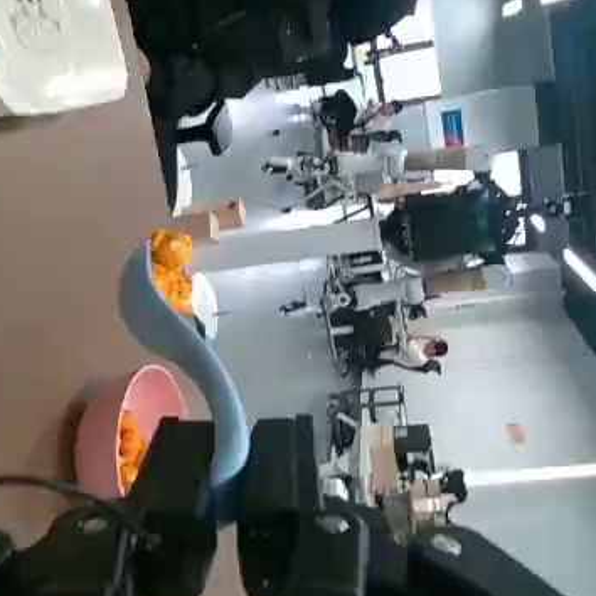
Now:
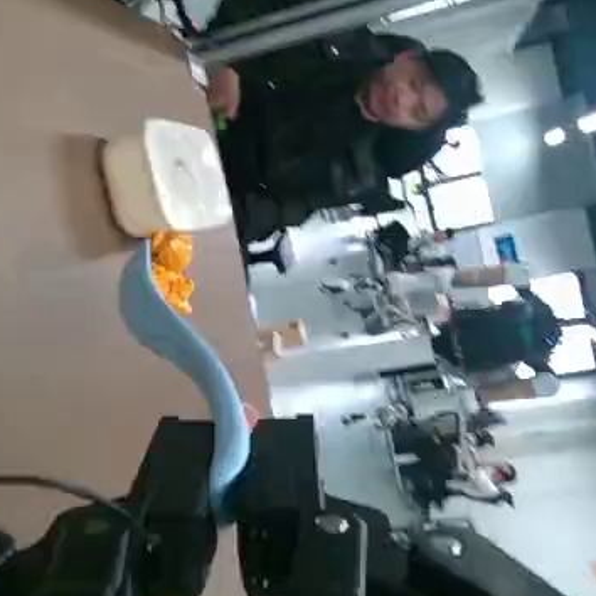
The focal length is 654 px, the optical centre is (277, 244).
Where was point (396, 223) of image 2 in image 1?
[343, 92]
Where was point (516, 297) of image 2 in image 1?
[472, 182]
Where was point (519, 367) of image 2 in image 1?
[470, 258]
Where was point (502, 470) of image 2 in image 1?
[437, 346]
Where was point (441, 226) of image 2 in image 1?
[388, 98]
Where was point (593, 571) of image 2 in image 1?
[508, 432]
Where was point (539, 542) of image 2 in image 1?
[462, 408]
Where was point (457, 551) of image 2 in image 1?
on the gripper
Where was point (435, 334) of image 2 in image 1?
[381, 215]
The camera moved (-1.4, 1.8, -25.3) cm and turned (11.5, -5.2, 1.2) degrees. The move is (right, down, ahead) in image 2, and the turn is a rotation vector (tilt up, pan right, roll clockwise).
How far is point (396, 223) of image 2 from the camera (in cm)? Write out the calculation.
Same point in image 1: (343, 92)
Lens distortion: small
Without the rotation = (343, 92) rotated by (-11.5, 5.2, -1.2) degrees = (400, 223)
Shift in x = 400 - 396 = 4 px, too small to triangulate
Depth ≈ 725.3 cm
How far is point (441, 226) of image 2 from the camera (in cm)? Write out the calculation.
Same point in image 1: (388, 98)
Lens distortion: small
Without the rotation = (388, 98) rotated by (-11.5, 5.2, -1.2) degrees = (445, 227)
Shift in x = 445 - 441 = 4 px, too small to triangulate
Depth ≈ 730.7 cm
